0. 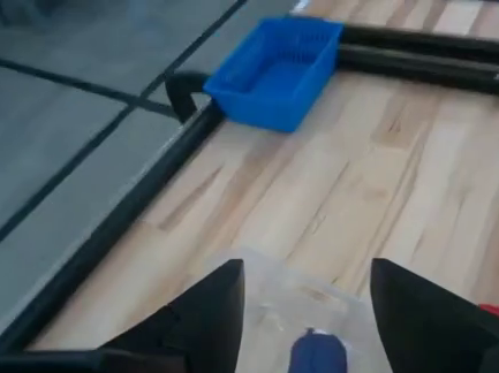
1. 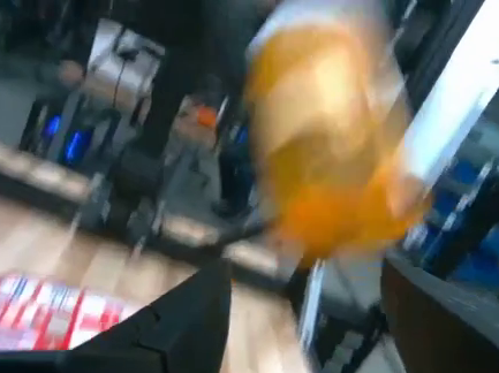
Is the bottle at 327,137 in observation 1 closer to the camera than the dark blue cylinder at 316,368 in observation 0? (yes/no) Yes
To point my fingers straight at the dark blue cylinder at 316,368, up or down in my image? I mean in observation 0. Down
